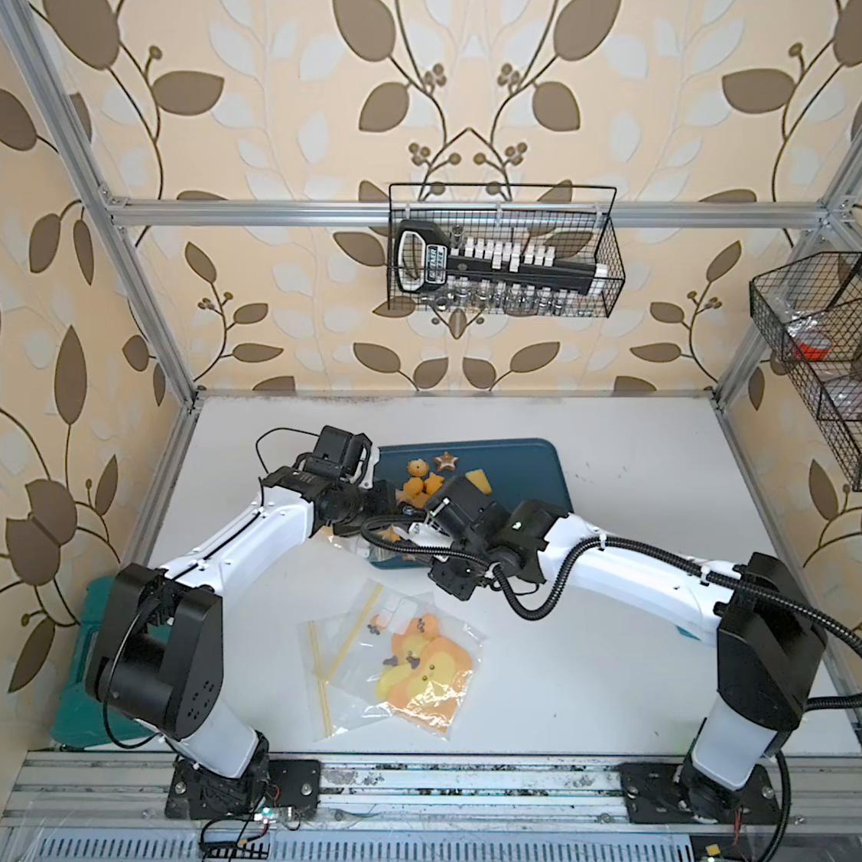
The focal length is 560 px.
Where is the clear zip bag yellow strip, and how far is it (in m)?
(348, 648), 0.885 m
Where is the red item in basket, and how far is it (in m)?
(801, 350), 0.824 m
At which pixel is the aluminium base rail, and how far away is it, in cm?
(50, 794), 76.5 cm
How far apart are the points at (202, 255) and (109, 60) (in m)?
0.303
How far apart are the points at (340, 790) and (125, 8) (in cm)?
108.2
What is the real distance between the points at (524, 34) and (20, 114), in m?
0.703
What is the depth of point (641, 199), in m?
0.925
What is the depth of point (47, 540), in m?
0.832
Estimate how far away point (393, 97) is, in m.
0.818
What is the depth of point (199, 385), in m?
1.269
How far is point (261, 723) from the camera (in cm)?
83.4
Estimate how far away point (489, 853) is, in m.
0.716
